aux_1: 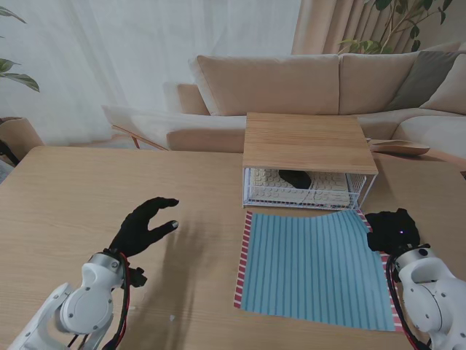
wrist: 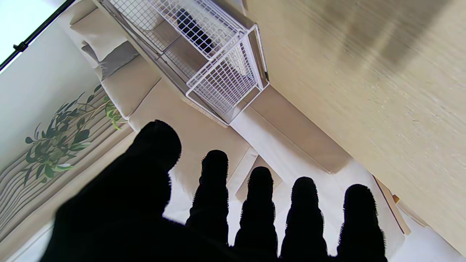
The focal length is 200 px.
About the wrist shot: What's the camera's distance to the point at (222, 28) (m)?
0.343
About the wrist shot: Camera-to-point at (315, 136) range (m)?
0.510
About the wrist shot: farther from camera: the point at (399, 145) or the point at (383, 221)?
point at (383, 221)
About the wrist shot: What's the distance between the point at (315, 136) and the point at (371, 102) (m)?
0.275
